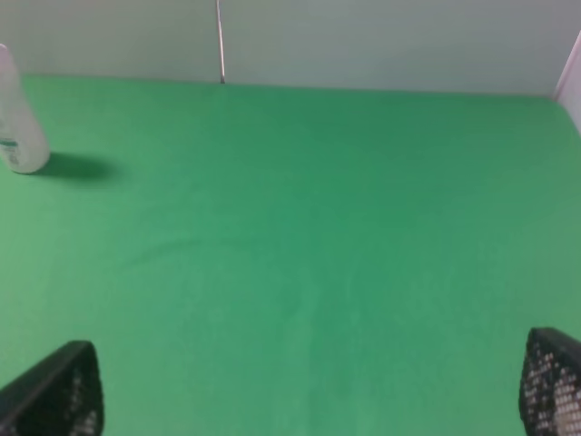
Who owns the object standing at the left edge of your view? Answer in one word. Unknown
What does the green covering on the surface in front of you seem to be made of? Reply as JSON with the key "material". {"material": "fabric"}
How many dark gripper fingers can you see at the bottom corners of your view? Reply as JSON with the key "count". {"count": 2}
Quick one: depth of the white bottle seen at x=15, y=128? Around 514 millimeters.
